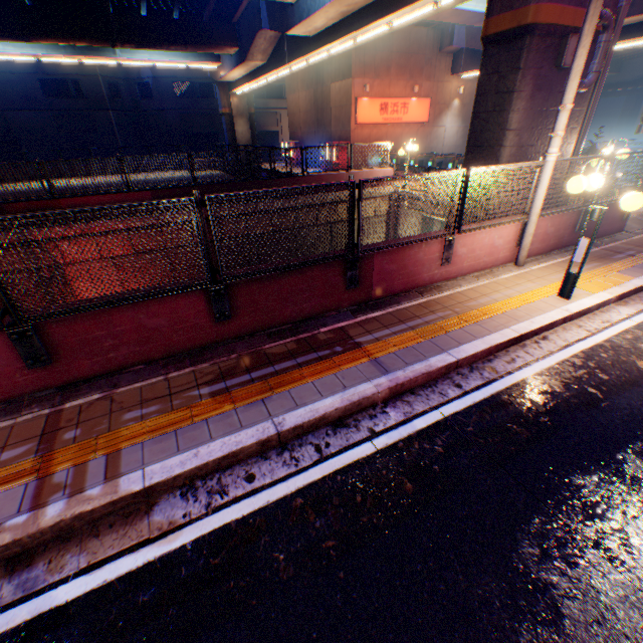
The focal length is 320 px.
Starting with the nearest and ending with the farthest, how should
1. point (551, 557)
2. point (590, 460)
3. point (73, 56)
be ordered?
point (551, 557) → point (590, 460) → point (73, 56)

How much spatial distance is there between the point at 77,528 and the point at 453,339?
5120 millimetres

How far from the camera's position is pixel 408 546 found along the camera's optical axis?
110 inches

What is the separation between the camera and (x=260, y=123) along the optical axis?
42.8 m

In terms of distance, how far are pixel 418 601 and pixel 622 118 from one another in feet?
293

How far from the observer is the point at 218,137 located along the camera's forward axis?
4375cm

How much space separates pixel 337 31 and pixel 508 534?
60.7ft

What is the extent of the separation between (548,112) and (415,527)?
33.5 feet

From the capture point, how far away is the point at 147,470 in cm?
326

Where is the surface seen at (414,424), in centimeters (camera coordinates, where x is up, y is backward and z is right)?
(-126, -393, 114)

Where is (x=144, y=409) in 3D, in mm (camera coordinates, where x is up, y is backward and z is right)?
(-1093, -3998, -2205)

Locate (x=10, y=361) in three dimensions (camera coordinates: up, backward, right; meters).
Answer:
(-0.49, -3.96, -3.83)

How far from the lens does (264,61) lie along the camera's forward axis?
21.2 meters

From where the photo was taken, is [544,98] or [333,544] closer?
[333,544]

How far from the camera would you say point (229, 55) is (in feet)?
76.3

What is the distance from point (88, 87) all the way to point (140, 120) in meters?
5.56

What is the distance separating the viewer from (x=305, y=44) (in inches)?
654

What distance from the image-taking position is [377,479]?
332 centimetres

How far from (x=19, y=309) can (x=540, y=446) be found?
6.07 meters

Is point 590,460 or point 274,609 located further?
point 590,460

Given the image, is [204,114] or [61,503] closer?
[61,503]

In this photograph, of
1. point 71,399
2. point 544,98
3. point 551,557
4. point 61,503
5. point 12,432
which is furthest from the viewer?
point 544,98

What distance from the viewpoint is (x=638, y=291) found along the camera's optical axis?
6691mm
